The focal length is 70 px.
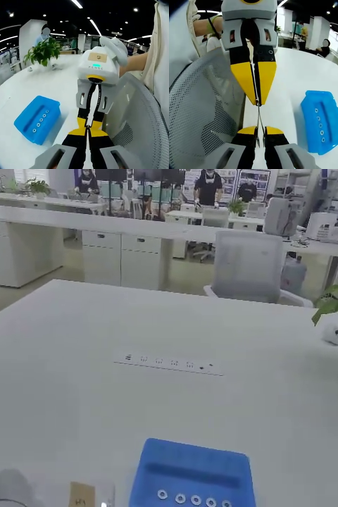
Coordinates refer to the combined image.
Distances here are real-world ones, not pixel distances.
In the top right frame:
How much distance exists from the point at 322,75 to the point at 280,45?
8.059ft

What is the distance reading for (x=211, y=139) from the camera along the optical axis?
4.77 inches

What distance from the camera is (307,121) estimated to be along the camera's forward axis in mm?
133

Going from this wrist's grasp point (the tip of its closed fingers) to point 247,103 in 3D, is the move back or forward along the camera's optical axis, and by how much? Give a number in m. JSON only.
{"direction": "forward", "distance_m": 0.085}

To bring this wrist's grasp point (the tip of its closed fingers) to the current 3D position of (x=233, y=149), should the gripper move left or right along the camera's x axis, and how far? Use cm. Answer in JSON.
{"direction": "left", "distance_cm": 3.4}

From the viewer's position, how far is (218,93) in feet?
0.582

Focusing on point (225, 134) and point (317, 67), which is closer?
point (225, 134)

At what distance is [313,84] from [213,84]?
36.8cm

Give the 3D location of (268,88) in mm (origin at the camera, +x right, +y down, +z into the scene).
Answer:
(16, 4, 77)

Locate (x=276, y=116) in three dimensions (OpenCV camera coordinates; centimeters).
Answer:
(5.9, 8.1, 17.3)

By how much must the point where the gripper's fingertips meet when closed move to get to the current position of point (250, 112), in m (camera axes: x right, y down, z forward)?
(-0.025, 0.002, 0.066)

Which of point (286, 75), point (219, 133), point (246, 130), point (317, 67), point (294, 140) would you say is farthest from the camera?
point (317, 67)

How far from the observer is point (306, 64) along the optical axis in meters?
0.373

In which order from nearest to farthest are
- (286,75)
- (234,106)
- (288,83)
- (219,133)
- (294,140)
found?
(294,140) < (219,133) < (234,106) < (288,83) < (286,75)

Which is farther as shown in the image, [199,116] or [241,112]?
[241,112]

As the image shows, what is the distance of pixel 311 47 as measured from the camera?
2678mm

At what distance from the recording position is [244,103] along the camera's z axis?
23.2 centimetres

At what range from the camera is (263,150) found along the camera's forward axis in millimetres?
113

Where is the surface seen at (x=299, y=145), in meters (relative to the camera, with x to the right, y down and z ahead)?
(0.108, 0.144, 0.106)

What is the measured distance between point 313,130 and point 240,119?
198 millimetres

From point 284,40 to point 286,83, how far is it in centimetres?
253.0

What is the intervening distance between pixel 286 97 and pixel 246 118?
0.137 meters

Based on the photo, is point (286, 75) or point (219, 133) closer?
point (219, 133)

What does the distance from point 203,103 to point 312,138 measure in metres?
0.265

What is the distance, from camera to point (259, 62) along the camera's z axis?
0.077m

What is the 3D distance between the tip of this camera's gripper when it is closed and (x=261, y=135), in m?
0.051

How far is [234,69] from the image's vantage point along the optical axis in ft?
0.246
